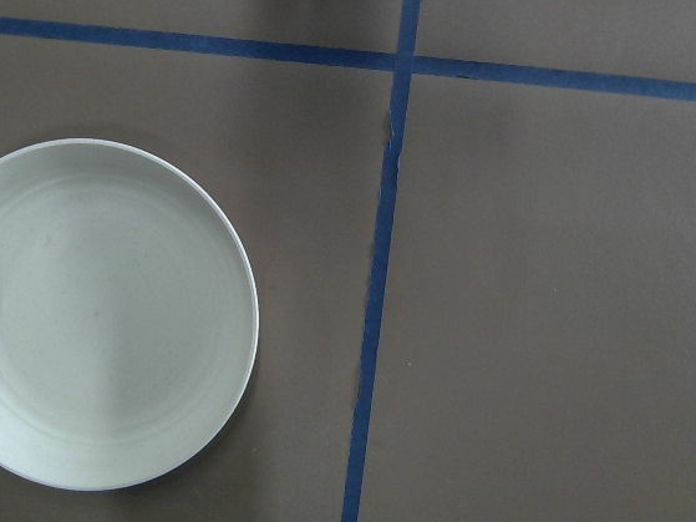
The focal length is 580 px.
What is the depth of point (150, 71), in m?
0.345
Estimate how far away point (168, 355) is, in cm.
35.4
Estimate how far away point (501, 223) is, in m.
0.340
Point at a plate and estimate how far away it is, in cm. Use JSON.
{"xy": [85, 304], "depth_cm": 35.6}
